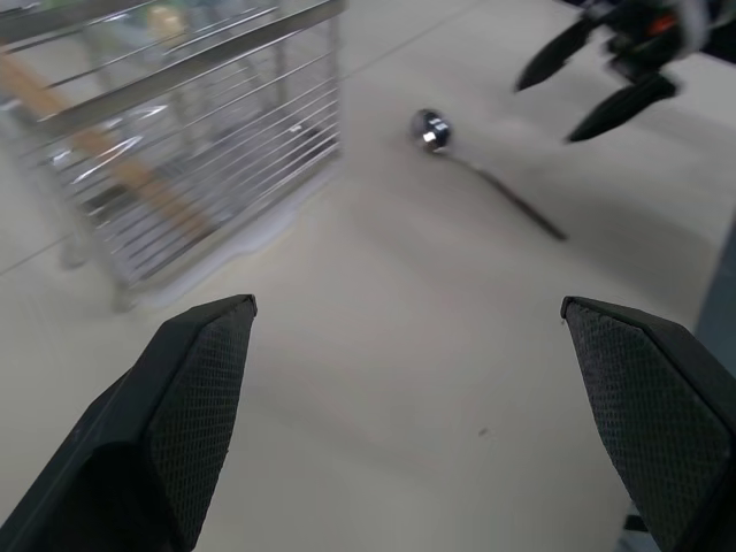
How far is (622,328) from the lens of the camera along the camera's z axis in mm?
79

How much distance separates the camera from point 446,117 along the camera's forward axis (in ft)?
1.44

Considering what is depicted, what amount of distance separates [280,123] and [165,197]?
3.69 inches

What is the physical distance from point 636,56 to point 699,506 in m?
0.36

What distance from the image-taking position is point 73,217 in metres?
0.24

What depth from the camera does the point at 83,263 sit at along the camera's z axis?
299 millimetres

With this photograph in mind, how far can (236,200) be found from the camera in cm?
32.0

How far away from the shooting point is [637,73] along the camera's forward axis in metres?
0.33

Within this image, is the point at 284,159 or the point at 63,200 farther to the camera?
the point at 284,159

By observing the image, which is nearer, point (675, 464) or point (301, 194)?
point (675, 464)

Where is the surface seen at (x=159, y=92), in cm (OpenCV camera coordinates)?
(-9.7, -8.6, 21.0)

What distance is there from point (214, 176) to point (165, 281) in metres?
0.07

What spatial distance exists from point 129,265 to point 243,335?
0.22 m

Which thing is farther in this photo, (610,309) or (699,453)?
(610,309)

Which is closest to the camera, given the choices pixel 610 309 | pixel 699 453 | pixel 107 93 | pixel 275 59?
pixel 699 453

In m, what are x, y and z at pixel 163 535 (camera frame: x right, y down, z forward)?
(-0.029, 0.036, 0.064)

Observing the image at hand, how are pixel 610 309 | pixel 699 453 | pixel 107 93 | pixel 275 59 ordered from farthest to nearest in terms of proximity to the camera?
1. pixel 275 59
2. pixel 107 93
3. pixel 610 309
4. pixel 699 453

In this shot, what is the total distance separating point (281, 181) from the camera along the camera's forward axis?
1.132ft

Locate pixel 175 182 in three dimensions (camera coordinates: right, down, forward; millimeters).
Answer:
(-118, -59, 279)

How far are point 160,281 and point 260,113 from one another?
0.13 meters

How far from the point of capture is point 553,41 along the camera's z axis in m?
0.37

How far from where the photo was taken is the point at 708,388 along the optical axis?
6.2cm

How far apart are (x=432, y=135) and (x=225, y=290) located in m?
0.22
